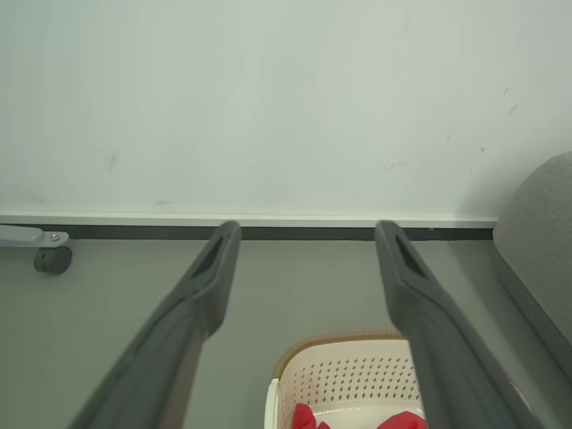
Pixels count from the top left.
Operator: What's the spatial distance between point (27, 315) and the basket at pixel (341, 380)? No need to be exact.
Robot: 55 cm
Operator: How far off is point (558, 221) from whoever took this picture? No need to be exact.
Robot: 54 cm
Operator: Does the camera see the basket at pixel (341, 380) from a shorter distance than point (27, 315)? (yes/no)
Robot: yes
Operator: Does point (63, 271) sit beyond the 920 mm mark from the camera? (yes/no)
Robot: no
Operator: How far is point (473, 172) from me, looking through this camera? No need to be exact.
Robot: 74 cm
